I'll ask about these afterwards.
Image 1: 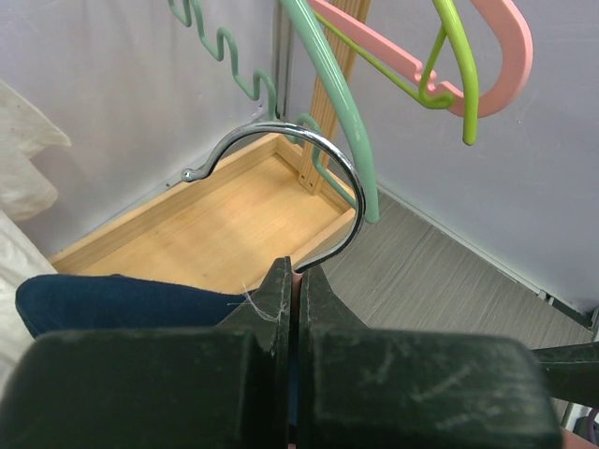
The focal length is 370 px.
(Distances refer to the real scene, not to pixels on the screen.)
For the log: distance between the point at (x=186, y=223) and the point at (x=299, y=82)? 376mm
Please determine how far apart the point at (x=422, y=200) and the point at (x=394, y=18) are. 327mm
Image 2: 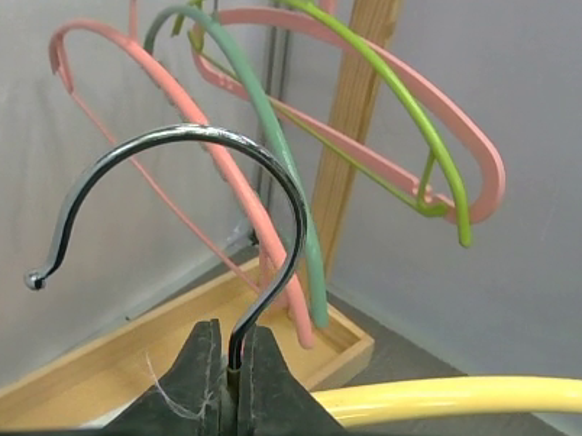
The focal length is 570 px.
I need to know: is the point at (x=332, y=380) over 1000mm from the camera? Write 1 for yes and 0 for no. 0
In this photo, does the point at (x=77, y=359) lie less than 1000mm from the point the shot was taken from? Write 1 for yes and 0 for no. 1
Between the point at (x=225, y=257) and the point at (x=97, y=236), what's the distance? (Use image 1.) 192mm
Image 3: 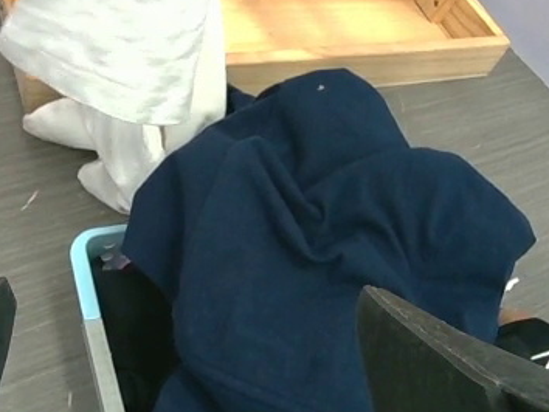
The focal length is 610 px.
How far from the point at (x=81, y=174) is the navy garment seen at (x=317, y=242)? 260mm
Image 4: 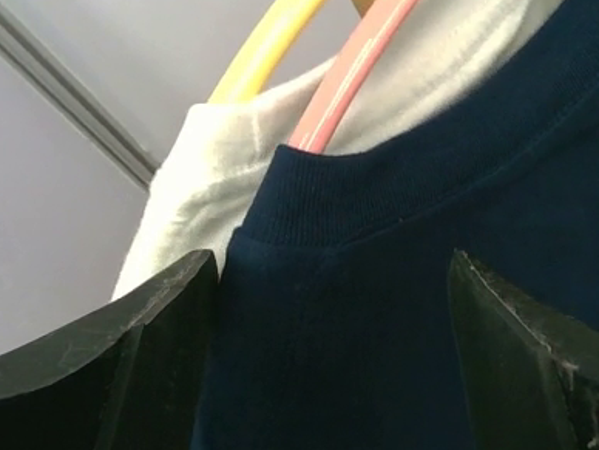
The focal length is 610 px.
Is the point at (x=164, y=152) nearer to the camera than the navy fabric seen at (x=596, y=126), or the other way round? the navy fabric seen at (x=596, y=126)
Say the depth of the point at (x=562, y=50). 148mm
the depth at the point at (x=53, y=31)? 634mm
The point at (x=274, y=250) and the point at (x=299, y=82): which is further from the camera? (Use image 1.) the point at (x=299, y=82)
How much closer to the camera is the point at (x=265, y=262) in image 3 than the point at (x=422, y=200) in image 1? 397mm
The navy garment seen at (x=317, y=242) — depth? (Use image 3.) 334mm
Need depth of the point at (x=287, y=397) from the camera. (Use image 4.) 149mm
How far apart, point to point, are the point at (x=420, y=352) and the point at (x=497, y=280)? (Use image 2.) 152mm
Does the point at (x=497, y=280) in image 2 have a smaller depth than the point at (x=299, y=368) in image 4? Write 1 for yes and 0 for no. 0
